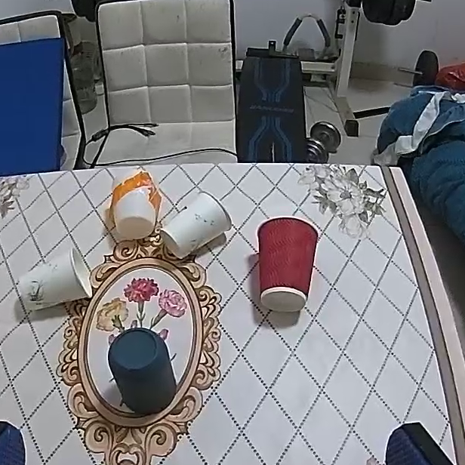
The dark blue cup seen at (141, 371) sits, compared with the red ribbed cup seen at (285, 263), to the left in the photo.
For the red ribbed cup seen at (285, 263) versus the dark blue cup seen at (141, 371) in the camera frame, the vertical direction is up.
